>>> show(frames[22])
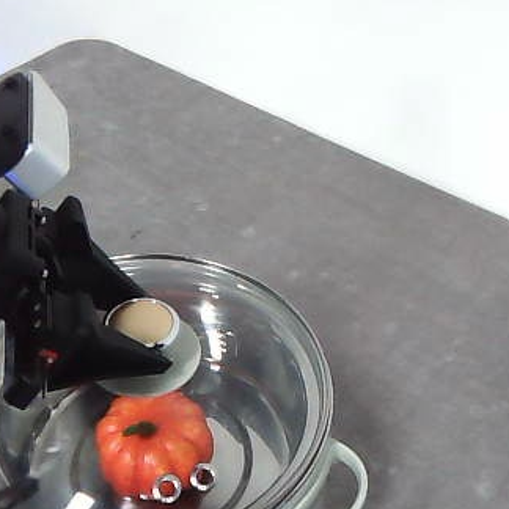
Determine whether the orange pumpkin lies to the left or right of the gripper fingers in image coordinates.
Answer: left
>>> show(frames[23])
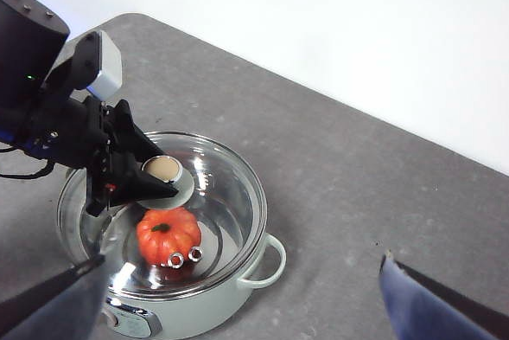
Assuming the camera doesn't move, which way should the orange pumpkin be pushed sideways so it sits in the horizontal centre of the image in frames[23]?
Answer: right
